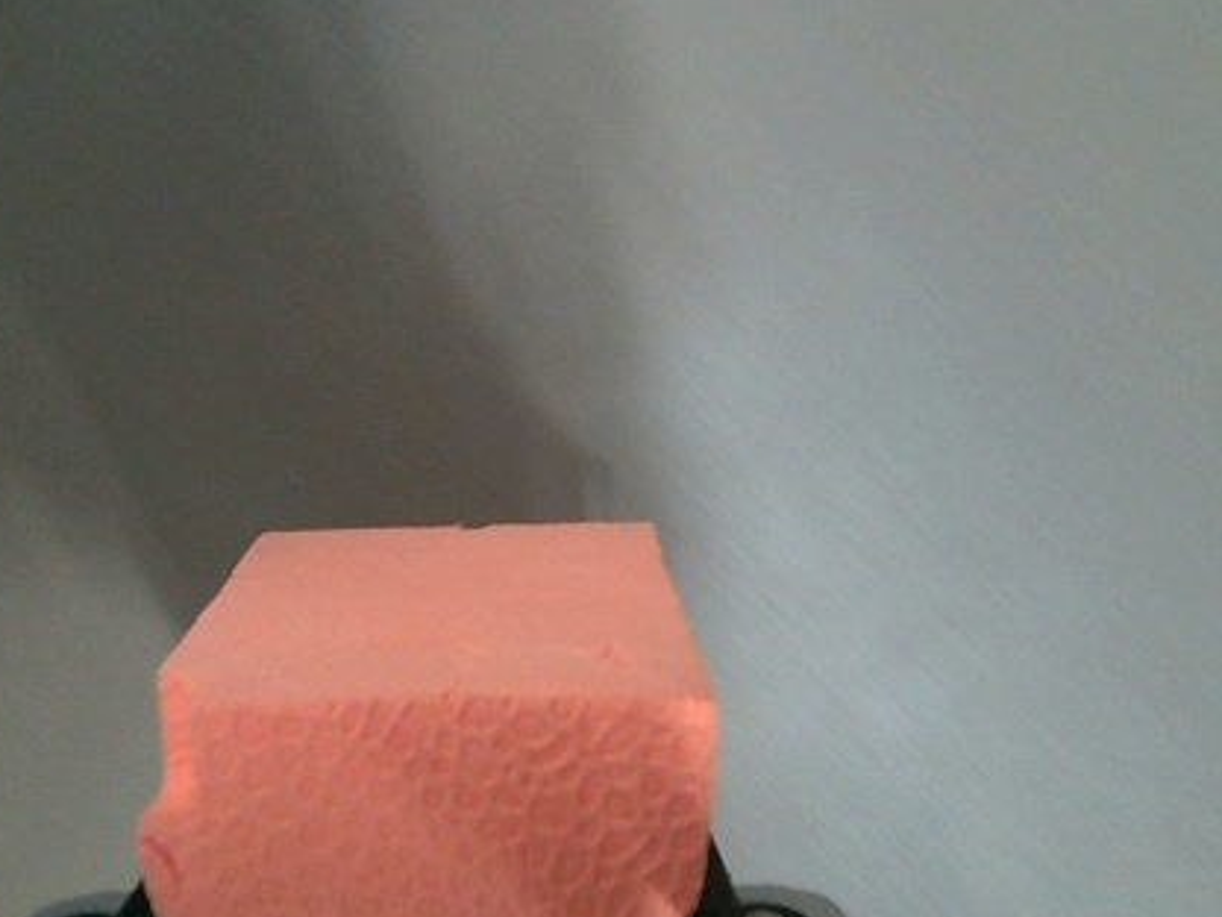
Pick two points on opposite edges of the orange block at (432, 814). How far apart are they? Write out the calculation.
True span ≈ 5.7 cm
Opposite edges: (148, 814), (709, 814)
Span in the image = 709 − 148 = 561 px
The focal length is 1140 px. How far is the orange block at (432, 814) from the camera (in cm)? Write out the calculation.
Distance = focal length × true span / span in the image = 1140 × 5.7 / 561 = 11.6 cm
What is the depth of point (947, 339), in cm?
19.3
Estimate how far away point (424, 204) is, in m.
0.191
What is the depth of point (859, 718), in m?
0.204
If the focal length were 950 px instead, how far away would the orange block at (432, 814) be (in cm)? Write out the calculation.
Distance = focal length × true span / span in the image = 950 × 5.7 / 561 = 9.7 cm
